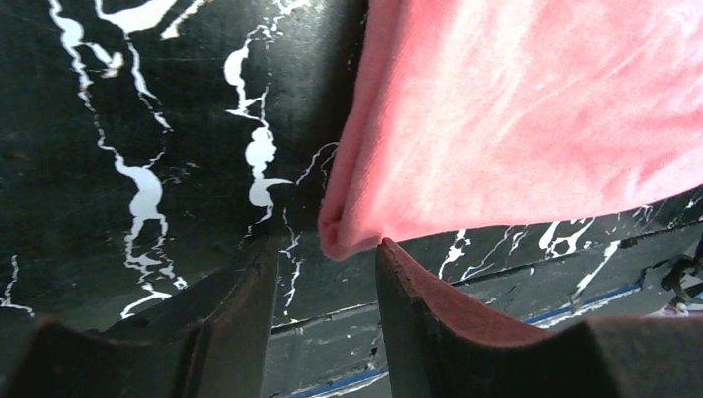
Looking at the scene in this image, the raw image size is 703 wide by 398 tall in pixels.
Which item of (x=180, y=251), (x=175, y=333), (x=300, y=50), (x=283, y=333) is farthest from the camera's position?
(x=283, y=333)

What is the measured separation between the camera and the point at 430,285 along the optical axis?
10.0 cm

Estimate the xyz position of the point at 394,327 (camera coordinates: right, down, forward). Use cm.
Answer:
(1.1, 3.2, 10.9)

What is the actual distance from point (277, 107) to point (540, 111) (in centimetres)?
8.6

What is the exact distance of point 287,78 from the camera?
112mm

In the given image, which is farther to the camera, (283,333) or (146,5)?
(283,333)

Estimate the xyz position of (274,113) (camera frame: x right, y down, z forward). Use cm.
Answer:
(-2.1, -2.3, 11.7)

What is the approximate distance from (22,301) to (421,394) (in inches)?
4.62

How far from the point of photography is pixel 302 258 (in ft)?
0.529

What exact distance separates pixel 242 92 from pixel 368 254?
0.298ft

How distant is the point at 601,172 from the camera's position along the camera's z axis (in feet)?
0.568

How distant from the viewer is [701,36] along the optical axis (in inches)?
5.56

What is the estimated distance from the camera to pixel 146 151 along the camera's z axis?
0.355 ft

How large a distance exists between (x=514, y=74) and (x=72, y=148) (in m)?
0.121

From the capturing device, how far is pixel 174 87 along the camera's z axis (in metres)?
0.101

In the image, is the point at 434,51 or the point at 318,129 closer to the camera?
the point at 434,51

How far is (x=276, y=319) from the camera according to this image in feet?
0.588

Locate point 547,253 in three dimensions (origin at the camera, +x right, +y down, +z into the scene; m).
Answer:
(0.110, 0.030, 0.247)

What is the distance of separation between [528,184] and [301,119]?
90 millimetres

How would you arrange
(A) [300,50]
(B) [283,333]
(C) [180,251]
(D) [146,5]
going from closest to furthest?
(D) [146,5]
(A) [300,50]
(C) [180,251]
(B) [283,333]

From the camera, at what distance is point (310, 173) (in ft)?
0.447

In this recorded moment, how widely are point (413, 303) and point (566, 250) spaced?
0.200 m

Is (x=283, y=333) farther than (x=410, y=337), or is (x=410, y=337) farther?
(x=283, y=333)
